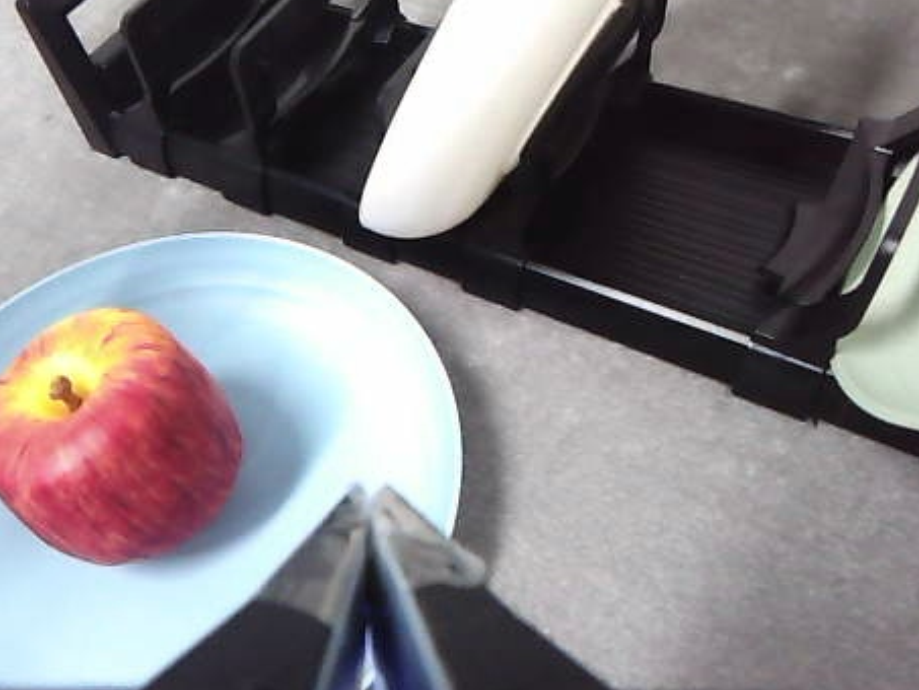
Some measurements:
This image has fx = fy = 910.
- How wide must the gripper open to fit around the apple?
A: 13.4 cm
B: 7.4 cm
C: 24.3 cm
- B
- Depth of the apple from the viewer?
A: 3.7 cm
B: 6.9 cm
C: 12.9 cm
D: 24.3 cm
- D
